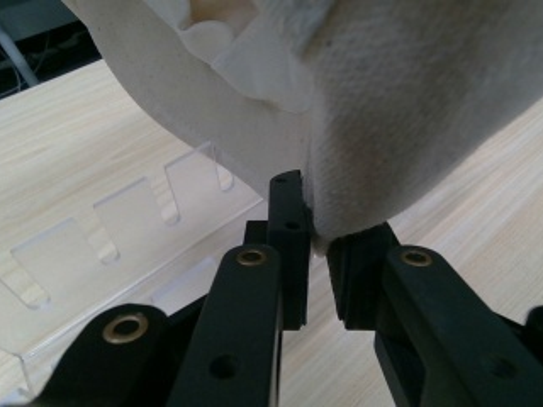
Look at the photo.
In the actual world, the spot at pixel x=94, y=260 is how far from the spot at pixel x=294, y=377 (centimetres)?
12.0
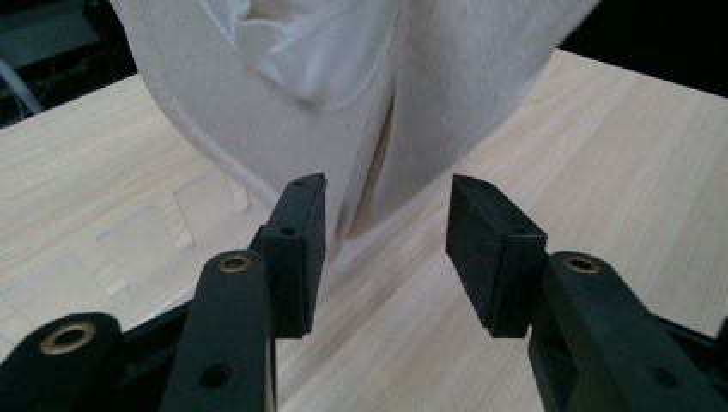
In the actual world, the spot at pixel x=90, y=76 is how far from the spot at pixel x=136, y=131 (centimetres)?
150.9
